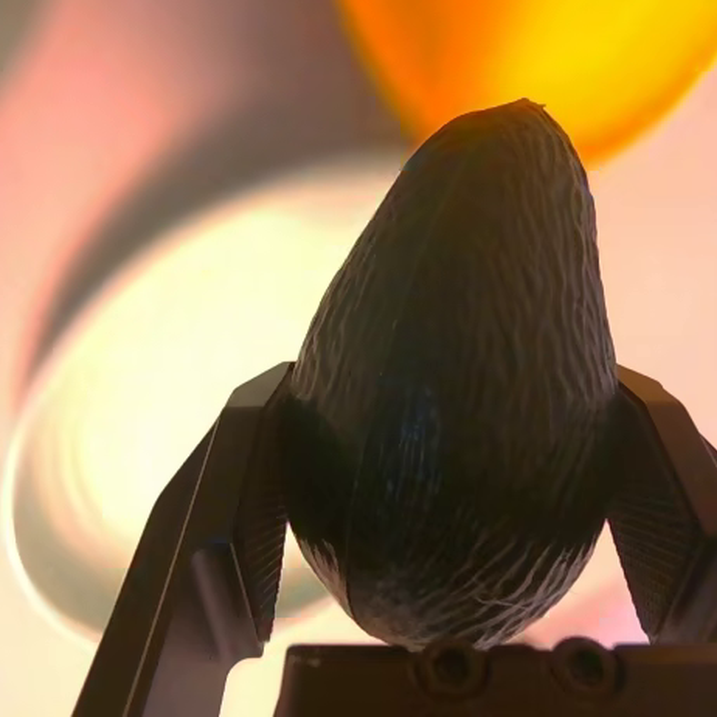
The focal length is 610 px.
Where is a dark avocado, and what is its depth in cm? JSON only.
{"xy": [453, 377], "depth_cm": 9.4}
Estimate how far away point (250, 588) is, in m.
0.095
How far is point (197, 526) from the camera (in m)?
0.089
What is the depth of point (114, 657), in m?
0.074
